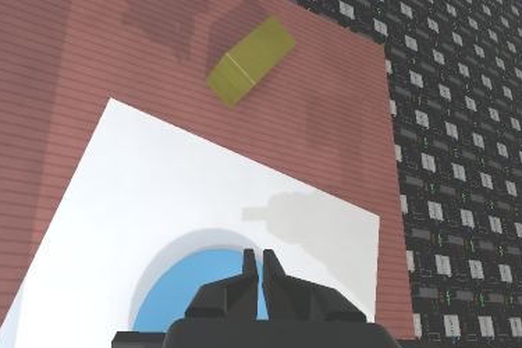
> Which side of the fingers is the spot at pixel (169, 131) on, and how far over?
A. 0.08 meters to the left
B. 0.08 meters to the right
A. 0.08 meters to the left
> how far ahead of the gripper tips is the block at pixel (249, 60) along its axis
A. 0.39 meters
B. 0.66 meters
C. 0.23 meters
C. 0.23 meters
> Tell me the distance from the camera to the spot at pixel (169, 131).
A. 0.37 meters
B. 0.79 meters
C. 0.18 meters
A. 0.37 meters
